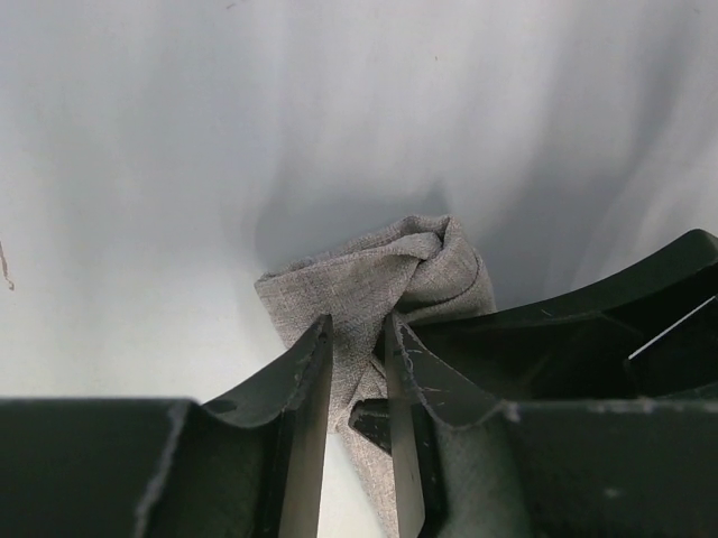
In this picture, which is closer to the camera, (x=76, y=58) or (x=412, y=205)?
(x=76, y=58)

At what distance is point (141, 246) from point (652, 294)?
0.562 ft

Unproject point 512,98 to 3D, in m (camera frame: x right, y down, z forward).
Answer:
(0.054, -0.060, 0.156)

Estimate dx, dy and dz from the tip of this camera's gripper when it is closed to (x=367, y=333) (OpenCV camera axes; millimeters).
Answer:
(4, 6, 7)

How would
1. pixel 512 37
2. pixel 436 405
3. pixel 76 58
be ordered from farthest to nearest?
pixel 512 37 > pixel 76 58 > pixel 436 405

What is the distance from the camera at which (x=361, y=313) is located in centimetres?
15.5

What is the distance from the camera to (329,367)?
0.446ft

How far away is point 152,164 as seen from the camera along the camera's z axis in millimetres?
142

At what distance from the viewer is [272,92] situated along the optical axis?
0.460 ft

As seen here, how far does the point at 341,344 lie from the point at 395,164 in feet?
0.221

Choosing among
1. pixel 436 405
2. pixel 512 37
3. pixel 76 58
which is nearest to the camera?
pixel 436 405

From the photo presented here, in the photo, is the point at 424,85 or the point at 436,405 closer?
the point at 436,405

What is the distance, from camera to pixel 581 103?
0.529ft

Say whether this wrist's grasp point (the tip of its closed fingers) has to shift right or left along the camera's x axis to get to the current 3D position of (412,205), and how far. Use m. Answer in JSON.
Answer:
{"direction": "right", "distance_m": 0.021}

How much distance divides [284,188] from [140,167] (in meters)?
0.046

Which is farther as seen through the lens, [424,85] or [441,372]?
[424,85]

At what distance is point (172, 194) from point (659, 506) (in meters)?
0.149

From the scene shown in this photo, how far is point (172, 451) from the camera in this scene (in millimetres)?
35

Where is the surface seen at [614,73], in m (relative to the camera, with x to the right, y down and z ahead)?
(0.092, -0.070, 0.159)

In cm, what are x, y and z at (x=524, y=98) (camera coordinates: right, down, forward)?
(5.8, -6.0, 15.7)

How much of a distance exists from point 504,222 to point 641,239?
68 millimetres

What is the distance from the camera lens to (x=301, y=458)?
0.262 ft

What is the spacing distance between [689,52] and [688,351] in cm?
10.9

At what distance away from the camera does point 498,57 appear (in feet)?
0.490

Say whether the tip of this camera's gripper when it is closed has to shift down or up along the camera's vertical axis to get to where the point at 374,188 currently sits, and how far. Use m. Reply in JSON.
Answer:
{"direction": "up", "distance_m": 0.046}

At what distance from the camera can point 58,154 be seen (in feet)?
0.444

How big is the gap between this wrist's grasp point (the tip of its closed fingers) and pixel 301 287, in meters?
0.022
